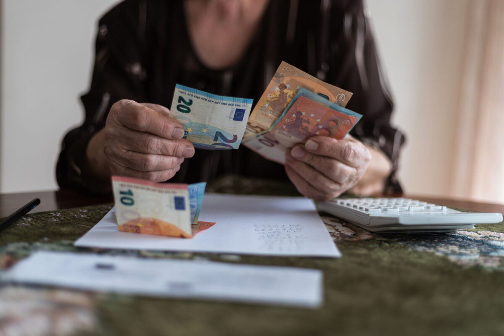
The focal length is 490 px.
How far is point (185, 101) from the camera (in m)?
0.588
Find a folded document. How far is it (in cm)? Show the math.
Location: (173, 279)
Edges: (4, 274), (321, 289)
Size in the image = √((321 − 4)² + (289 − 274)²) = 317 px
True size ≈ 27.0 cm
Distance = focal length × true size ÷ size in the image = 490 × 27.0 ÷ 317 = 41.7 cm
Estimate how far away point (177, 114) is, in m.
0.601
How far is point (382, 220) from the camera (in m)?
0.558
